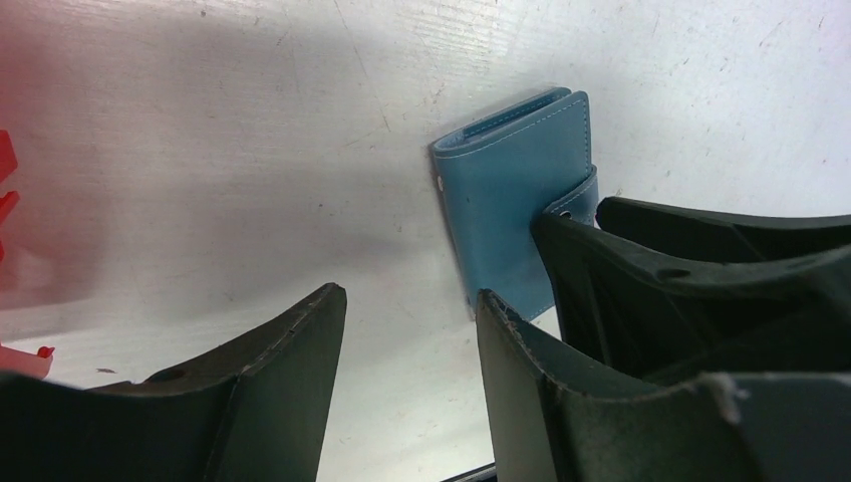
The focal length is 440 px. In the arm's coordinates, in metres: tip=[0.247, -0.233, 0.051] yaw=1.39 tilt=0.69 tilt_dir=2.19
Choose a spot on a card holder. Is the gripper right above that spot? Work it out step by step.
Card holder: pixel (515, 168)
Going straight down, the gripper lands at: (361, 251)
Error right in the picture ≈ 0.062 m
Error up in the picture ≈ 0.033 m
Picture right, in the arm's axes = (cos(yaw), sin(yaw)) = (cos(1.39), sin(1.39)) = (0.180, 0.984)
Picture up, in the arm's axes = (-sin(yaw), cos(yaw)) = (-0.984, 0.180)
Move = error right × picture right + error up × picture up = 0.062 × (0.180, 0.984) + 0.033 × (-0.984, 0.180) = (-0.021, 0.067) m
New position = tip + move = (0.247, -0.233) + (-0.021, 0.067) = (0.226, -0.166) m
Distance to move = √((-0.021)² + 0.067²) = 0.070 m
Lined up (within 0.02 m)? 0.070 ≥ 0.02, so no
